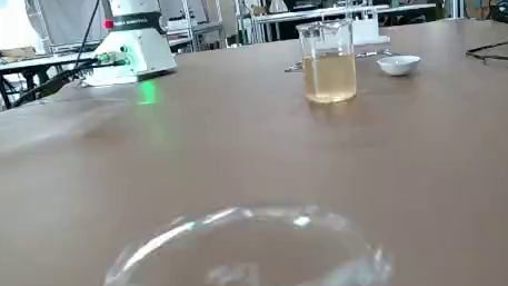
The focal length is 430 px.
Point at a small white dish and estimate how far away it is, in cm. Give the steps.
Position in the image: (399, 65)
Opposite edges: (379, 66), (417, 66)
Size in the image = 417 - 379 = 38 px
True size ≈ 5.8 cm
Distance = focal length · true size / size in the image = 430 · 5.8 / 38 = 65.6 cm
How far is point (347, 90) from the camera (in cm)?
57.0
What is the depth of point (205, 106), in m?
0.65
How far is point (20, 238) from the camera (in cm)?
29.1
